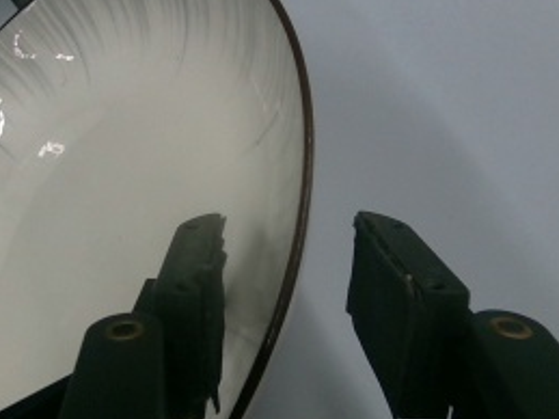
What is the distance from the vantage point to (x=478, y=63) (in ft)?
0.648

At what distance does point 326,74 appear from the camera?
206 mm

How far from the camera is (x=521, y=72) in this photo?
0.193 meters

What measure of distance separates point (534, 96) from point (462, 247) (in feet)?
0.225

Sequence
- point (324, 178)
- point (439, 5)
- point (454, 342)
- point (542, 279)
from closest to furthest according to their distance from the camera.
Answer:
point (454, 342), point (542, 279), point (324, 178), point (439, 5)

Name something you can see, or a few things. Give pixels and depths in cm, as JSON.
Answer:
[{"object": "blue mat", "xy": [544, 122], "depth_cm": 18.4}]

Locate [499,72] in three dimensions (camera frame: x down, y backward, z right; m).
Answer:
(-0.055, -0.195, 0.088)

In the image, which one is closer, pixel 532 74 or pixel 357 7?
pixel 532 74

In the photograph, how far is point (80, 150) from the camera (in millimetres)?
200

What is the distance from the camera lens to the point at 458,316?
73mm

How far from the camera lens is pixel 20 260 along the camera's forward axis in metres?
0.192

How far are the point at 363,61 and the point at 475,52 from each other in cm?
4.5

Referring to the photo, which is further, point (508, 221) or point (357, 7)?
point (357, 7)

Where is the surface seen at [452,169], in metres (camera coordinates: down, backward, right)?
(-0.015, -0.182, 0.065)

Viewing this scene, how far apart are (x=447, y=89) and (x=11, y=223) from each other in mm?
193

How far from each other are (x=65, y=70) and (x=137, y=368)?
0.176m

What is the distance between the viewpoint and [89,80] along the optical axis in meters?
0.199

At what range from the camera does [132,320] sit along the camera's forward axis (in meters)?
0.068
